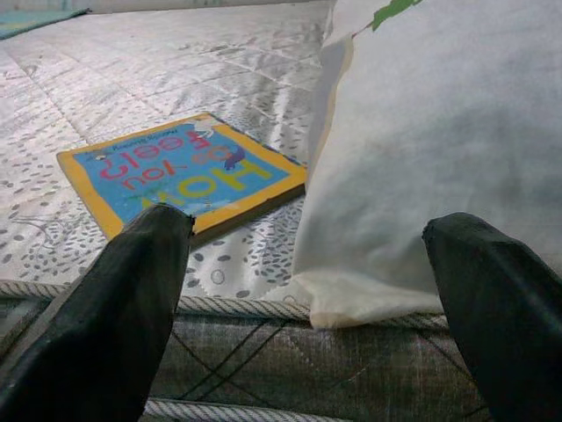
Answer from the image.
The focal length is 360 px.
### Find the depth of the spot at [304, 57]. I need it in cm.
64.1 cm.

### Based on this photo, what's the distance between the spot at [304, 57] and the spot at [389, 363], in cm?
58.0 cm.

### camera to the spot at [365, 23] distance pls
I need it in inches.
8.9 in.

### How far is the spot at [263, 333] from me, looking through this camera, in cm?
19.0 cm.

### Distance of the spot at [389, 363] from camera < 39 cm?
Yes.

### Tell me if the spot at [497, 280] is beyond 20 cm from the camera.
No.

